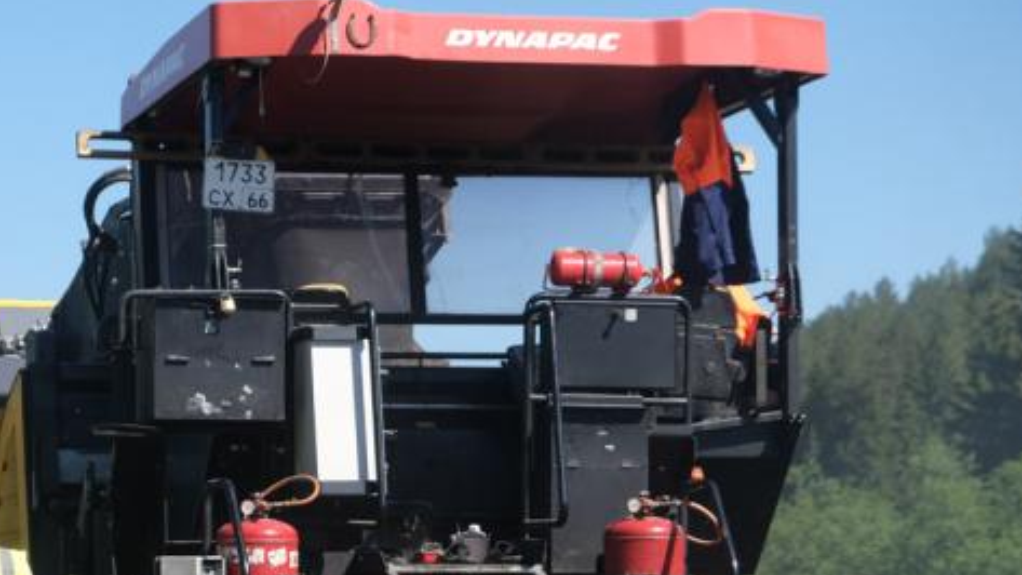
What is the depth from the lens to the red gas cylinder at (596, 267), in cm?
877.3
